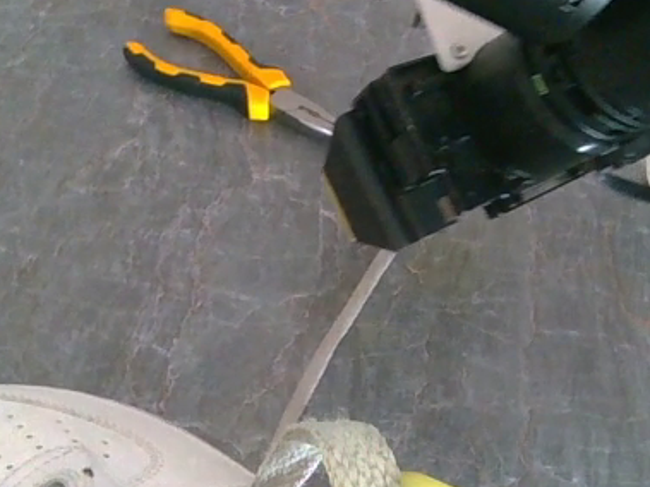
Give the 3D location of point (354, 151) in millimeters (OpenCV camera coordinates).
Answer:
(12, -37, 274)

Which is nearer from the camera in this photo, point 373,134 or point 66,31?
point 373,134

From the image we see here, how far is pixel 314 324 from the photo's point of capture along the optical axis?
344 millimetres

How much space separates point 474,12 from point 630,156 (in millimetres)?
85

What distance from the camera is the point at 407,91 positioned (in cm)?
24.7

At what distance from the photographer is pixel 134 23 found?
447 millimetres

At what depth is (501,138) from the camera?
238 millimetres

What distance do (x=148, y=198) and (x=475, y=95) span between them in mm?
203

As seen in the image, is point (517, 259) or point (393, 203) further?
point (517, 259)

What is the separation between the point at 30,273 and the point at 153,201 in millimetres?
71

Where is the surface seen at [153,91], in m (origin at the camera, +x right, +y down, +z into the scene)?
(-0.102, -0.091, 0.418)

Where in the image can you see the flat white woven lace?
[361, 472]

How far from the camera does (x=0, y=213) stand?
0.36 metres

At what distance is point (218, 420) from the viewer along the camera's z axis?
0.31 meters

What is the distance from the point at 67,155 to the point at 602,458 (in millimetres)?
325

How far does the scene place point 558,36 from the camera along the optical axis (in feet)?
0.56

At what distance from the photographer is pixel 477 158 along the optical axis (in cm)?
25.1

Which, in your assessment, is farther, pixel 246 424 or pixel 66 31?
pixel 66 31
